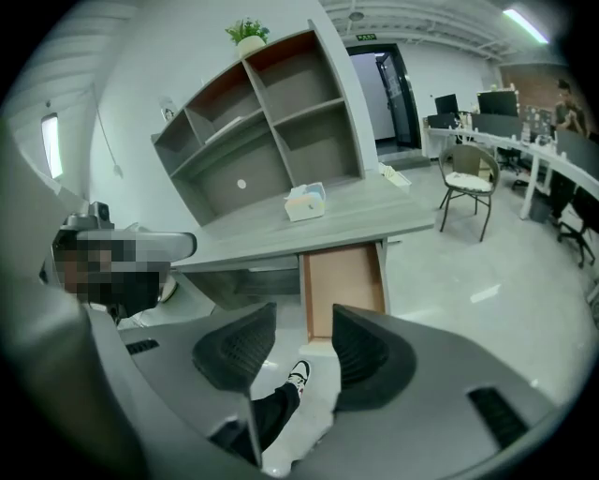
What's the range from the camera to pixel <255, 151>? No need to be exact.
22 in
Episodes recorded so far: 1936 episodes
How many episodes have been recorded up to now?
So far, 1936 episodes have been recorded.
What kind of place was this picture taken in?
It looks like an office with desks, monitors and a shiny pale floor.
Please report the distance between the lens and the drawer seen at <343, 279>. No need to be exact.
13 in
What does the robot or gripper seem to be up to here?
Opening or closing a desk drawer
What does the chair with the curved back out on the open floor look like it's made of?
It seems to have a metal frame with a pale cushion on the seat.
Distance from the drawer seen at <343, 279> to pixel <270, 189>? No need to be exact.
21 in
